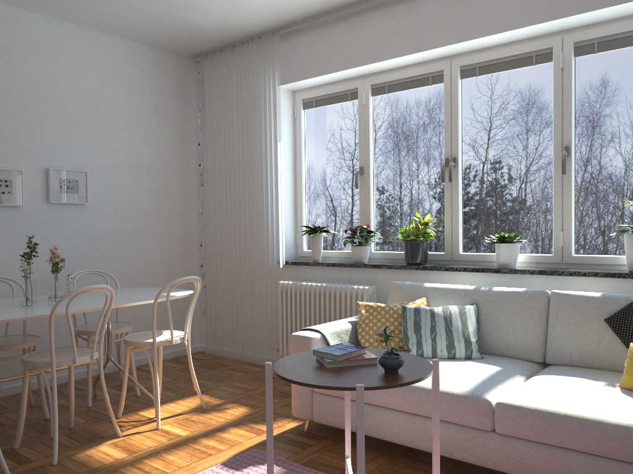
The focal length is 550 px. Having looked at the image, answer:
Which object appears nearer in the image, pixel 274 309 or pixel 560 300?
pixel 560 300

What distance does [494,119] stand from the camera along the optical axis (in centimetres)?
381

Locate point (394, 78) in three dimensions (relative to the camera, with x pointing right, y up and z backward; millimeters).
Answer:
(606, 1309, -4250)

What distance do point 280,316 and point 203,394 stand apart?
2.88ft

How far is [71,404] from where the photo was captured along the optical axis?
131 inches

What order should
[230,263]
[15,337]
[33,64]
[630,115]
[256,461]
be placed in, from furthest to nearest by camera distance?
1. [230,263]
2. [33,64]
3. [15,337]
4. [630,115]
5. [256,461]

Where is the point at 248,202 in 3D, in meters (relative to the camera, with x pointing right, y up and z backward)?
(-0.61, 0.39, -4.92)

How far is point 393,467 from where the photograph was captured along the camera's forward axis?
276 cm

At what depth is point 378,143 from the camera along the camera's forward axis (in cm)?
441

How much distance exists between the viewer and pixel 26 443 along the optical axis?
3137mm

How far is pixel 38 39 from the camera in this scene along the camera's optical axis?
4.24 m

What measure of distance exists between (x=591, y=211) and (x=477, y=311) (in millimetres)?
1014

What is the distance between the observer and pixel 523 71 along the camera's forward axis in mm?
3677

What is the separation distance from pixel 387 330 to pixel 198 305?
3748 mm

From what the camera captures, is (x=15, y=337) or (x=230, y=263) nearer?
(x=15, y=337)

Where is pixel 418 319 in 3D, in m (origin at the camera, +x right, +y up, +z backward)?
(0.59, -0.43, -3.20)

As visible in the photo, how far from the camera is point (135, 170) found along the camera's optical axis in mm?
4909

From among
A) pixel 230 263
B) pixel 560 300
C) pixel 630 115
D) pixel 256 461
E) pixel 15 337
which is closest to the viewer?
pixel 256 461

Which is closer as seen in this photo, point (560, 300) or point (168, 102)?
point (560, 300)

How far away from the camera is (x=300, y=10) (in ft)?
13.9

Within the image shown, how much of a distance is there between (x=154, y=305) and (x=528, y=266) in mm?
2430

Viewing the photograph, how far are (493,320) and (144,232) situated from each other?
10.5 ft

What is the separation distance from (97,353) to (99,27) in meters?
2.87
